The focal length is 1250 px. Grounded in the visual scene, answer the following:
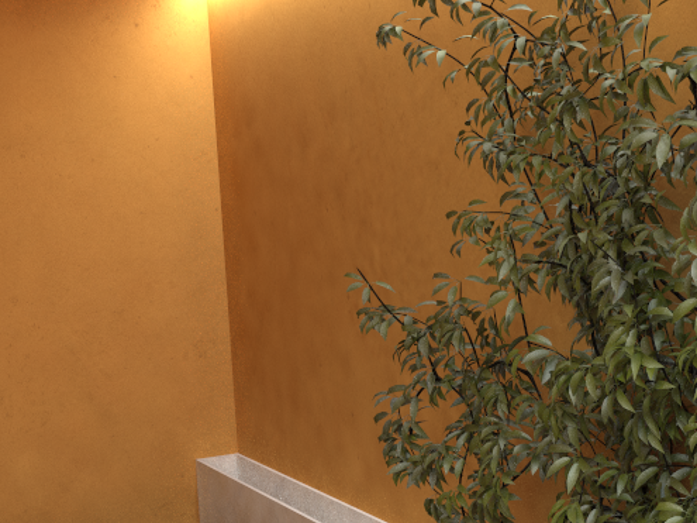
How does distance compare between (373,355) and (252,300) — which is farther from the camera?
(252,300)

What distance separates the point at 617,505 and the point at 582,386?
648mm

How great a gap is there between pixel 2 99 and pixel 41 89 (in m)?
0.21

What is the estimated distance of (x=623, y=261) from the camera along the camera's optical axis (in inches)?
128

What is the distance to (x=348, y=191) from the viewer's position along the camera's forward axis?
5.40 metres

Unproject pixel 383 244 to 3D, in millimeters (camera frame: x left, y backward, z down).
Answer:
(-141, -5150, -69)

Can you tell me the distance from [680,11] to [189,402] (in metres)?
3.96

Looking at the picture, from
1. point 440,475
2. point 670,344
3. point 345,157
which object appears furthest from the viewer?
point 345,157

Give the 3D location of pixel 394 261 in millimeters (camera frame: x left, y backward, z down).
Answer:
(-184, -5079, 0)

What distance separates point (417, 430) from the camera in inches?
164

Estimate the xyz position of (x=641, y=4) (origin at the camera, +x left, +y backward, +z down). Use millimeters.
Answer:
(-826, -3649, -728)

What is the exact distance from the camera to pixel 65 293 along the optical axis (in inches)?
253

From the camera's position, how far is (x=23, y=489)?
6.35 m

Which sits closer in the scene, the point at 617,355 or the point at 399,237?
the point at 617,355

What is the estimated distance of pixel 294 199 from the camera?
5.91 metres

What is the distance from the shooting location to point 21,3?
6280mm

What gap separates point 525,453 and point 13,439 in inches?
131

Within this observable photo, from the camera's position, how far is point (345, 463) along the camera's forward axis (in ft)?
18.5

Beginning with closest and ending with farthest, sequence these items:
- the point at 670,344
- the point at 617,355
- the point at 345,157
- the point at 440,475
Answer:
1. the point at 617,355
2. the point at 670,344
3. the point at 440,475
4. the point at 345,157

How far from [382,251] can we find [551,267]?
1381 millimetres

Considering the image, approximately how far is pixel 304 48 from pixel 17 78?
63.6 inches

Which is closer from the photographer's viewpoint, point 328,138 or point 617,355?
point 617,355

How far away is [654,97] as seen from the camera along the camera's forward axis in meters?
3.63
